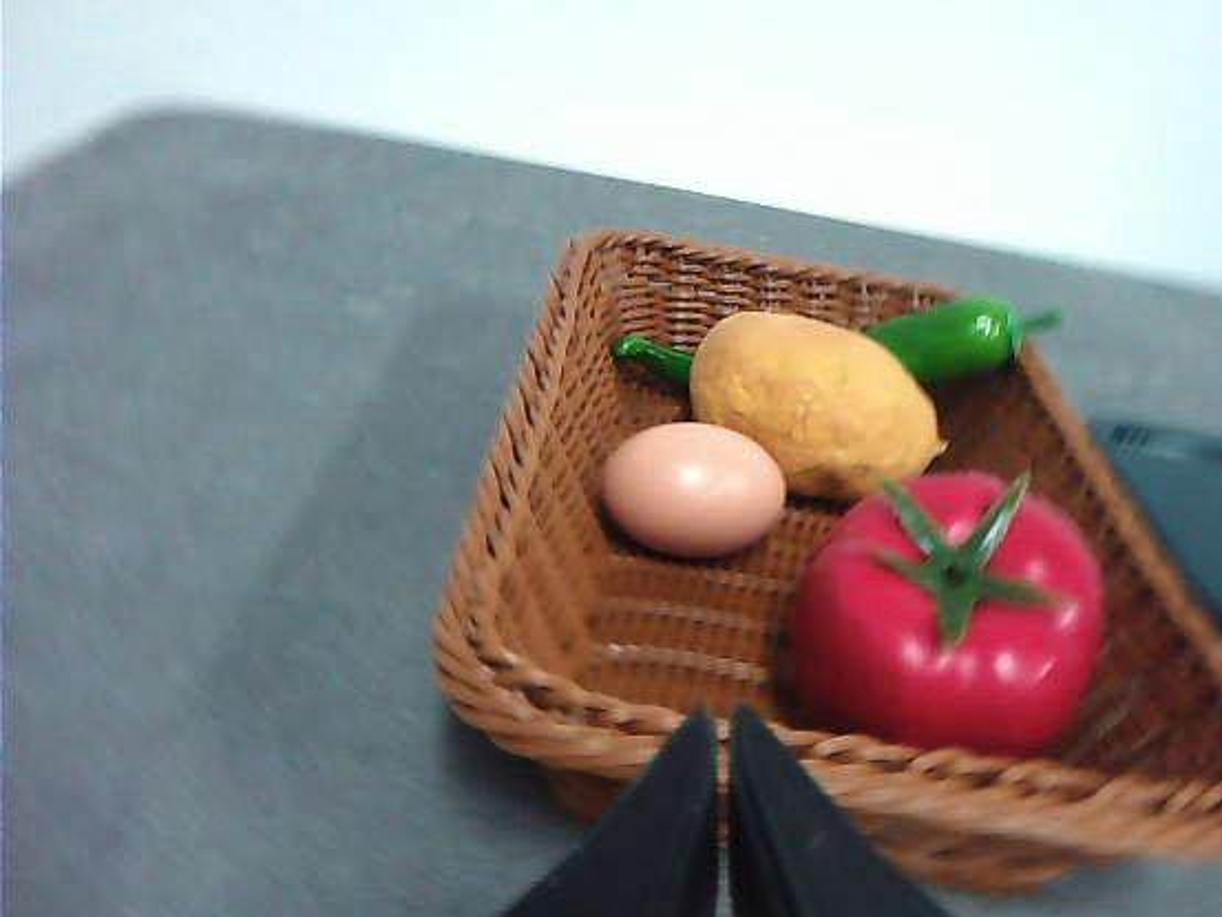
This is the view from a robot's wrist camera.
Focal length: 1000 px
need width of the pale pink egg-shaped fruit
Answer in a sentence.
The physical width of the pale pink egg-shaped fruit comes out to 5.9 cm.

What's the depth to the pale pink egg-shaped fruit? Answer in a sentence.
The camera's distance to the pale pink egg-shaped fruit comes out to 30.7 cm.

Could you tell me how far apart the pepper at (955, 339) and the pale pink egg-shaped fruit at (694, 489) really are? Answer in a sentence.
The distance from the pepper at (955, 339) to the pale pink egg-shaped fruit at (694, 489) is 14.7 cm.

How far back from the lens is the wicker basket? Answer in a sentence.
The range from the camera to the wicker basket is 28.1 cm.

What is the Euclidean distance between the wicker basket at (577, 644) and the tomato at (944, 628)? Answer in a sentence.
The Euclidean distance from the wicker basket at (577, 644) to the tomato at (944, 628) measures 10.5 cm.

